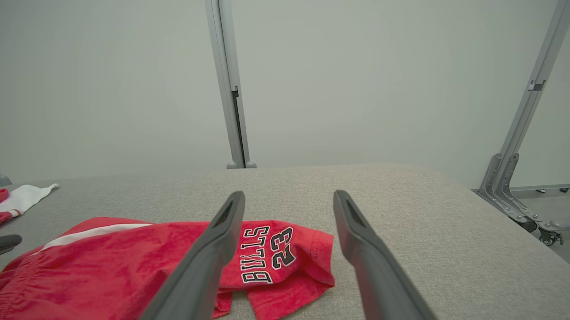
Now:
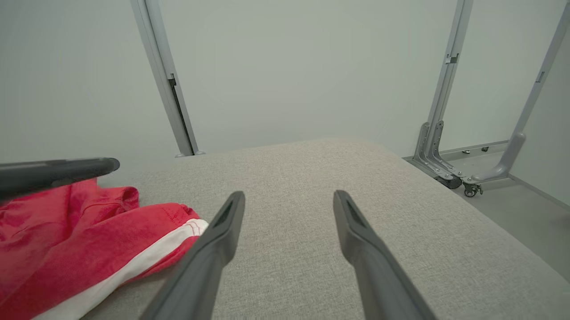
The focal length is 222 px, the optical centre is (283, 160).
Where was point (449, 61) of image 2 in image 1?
[533, 88]
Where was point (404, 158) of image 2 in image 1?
[468, 191]
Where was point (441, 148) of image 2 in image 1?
[513, 184]
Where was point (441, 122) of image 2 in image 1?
[515, 155]
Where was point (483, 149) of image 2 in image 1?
[562, 190]
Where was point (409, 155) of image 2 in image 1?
[473, 188]
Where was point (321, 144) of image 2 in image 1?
[386, 172]
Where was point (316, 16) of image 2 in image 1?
[385, 34]
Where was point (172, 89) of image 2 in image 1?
[234, 100]
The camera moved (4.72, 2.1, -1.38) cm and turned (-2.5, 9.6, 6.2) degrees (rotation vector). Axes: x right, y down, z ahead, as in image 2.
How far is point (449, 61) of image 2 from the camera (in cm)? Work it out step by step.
Match in image 1: (533, 88)
Lens distortion: too large to triangulate
Estimated depth ≈ 84.1 cm
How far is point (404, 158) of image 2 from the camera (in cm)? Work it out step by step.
Match in image 1: (468, 191)
Lens distortion: small
Without the rotation = (468, 191) rotated by (2.5, -9.6, -6.2) degrees = (413, 162)
Shift in x = 413 - 404 = 9 px, too small to triangulate
Estimated depth ≈ 103.1 cm
